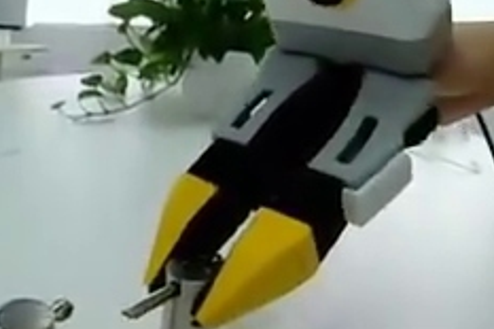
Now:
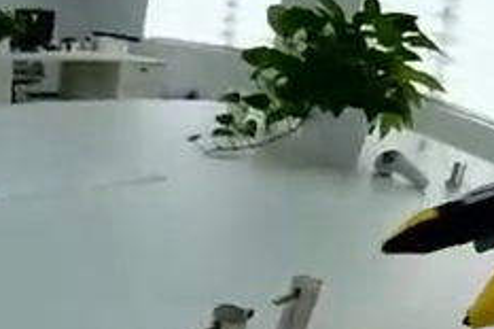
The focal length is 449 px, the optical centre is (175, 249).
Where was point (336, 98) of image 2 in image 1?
[216, 42]
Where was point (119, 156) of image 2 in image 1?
out of view
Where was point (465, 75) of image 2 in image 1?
hidden
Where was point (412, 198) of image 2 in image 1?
hidden
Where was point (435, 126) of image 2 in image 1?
hidden
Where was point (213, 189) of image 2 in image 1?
[76, 156]
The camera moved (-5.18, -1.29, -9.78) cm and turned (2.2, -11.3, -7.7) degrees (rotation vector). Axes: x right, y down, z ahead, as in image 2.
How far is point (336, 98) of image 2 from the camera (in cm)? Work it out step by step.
Match in image 1: (216, 42)
Lens distortion: too large to triangulate
Estimated depth: about 77.9 cm
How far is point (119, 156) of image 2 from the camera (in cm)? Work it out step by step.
Match in image 1: out of view, so can't triangulate
Estimated depth: about 71.9 cm
